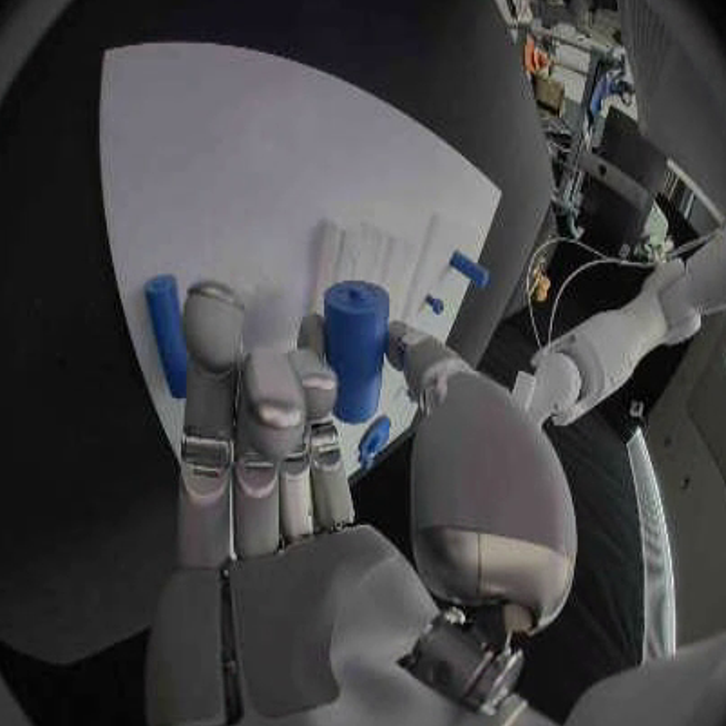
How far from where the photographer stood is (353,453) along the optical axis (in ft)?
1.138

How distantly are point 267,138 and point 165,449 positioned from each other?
0.537ft

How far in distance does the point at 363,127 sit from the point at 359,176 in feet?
0.081

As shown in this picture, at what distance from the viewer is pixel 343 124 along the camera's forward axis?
0.371ft

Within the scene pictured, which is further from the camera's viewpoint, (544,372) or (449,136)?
(544,372)

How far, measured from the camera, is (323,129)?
4.25 inches

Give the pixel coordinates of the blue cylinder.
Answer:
[353, 346]

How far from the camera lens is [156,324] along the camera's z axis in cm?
8.2

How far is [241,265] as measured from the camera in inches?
4.57

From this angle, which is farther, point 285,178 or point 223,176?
point 285,178

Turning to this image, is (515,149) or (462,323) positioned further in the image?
(462,323)

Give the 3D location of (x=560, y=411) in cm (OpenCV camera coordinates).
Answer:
(31.5, 5.5, 31.2)

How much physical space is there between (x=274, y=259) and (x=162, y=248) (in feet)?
0.198

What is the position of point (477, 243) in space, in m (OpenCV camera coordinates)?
(0.153, -0.130, 0.296)

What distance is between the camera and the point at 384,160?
14.4cm

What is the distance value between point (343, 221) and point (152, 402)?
0.148m

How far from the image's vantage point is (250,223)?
109 millimetres

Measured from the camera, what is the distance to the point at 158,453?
0.124 meters
